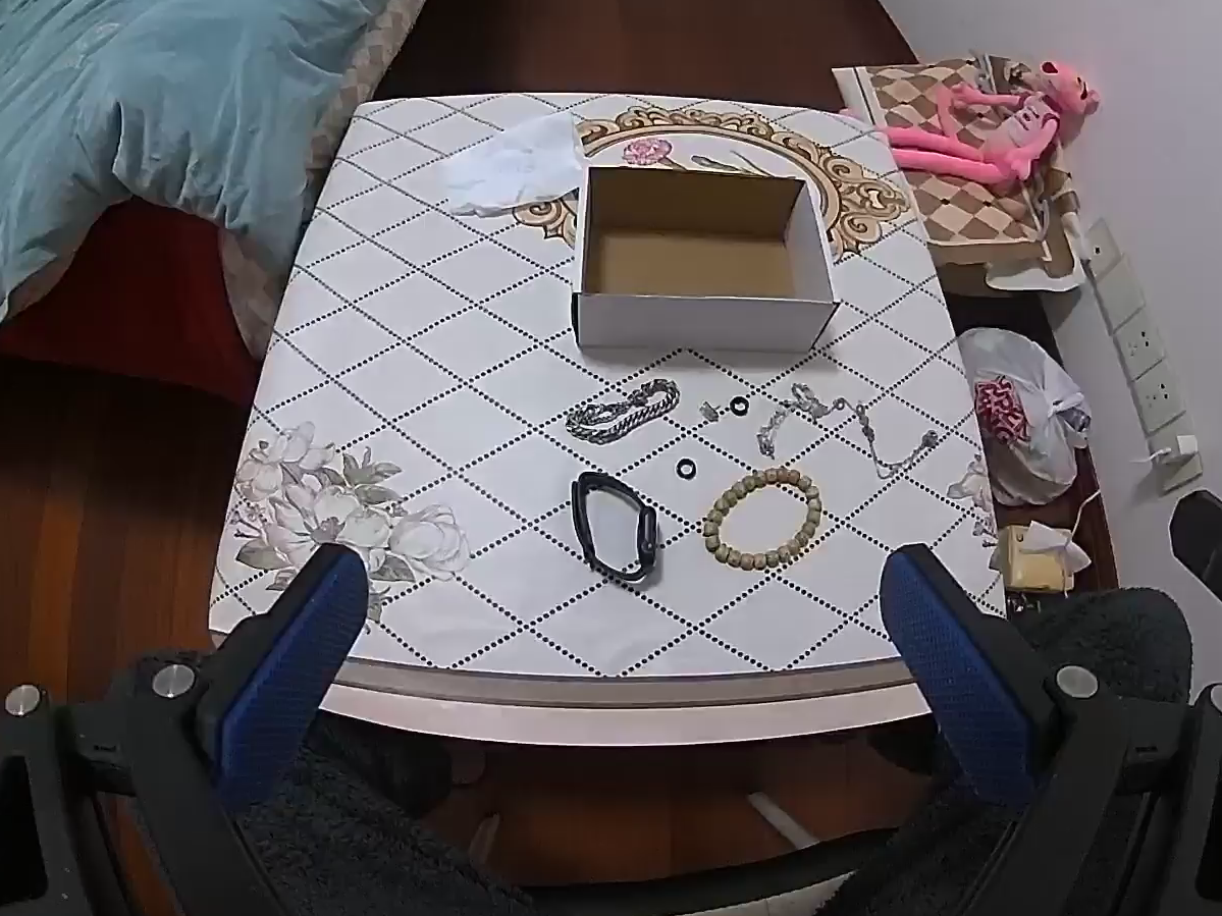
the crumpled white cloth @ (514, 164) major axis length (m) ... 0.131
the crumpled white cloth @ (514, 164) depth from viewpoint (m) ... 0.535
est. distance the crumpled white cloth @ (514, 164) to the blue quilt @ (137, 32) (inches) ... 16.1
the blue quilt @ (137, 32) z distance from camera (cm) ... 39.2
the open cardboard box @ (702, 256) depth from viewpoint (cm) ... 50.1
